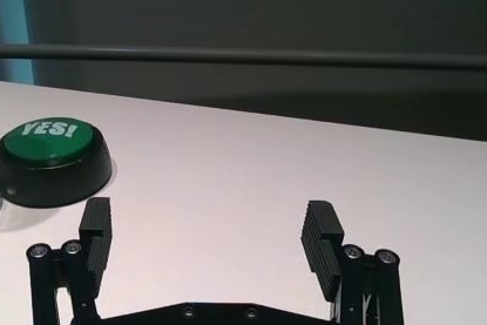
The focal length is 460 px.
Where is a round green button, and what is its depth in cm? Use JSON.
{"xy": [55, 139], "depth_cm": 33.0}
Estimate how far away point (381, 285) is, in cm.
13.1
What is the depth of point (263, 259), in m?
0.277
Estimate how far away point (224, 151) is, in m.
0.389
